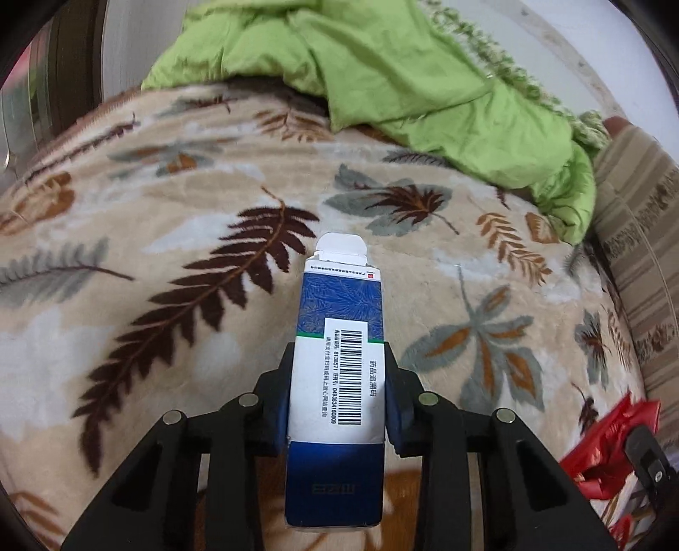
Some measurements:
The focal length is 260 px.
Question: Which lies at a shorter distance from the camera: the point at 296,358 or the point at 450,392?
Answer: the point at 296,358

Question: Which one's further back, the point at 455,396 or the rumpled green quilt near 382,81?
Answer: the rumpled green quilt near 382,81

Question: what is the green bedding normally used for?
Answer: keeping warm in bed

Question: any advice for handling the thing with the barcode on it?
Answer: grip it gently, don't crush it

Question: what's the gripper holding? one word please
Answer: box

